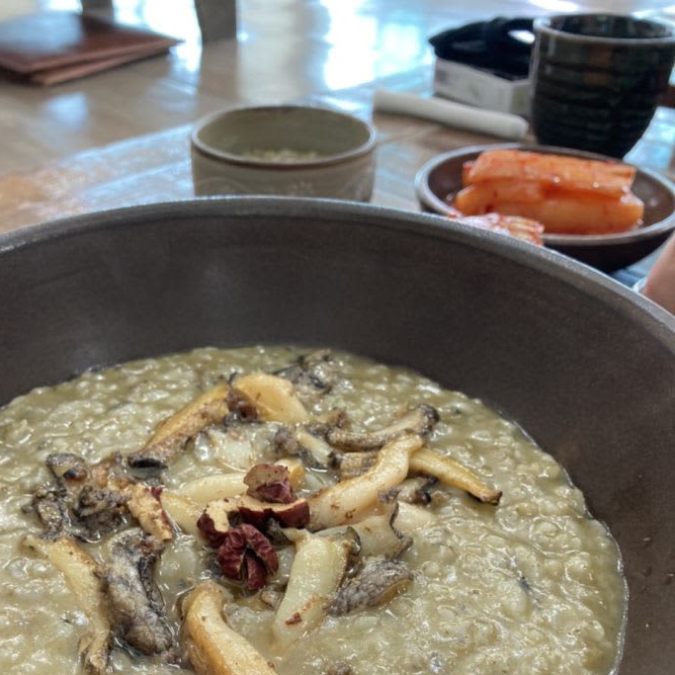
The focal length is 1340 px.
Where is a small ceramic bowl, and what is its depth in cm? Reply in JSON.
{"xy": [285, 152], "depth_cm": 71.3}
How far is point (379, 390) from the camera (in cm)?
57.4
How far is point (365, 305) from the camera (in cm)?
58.5
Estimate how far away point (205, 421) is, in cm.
54.4
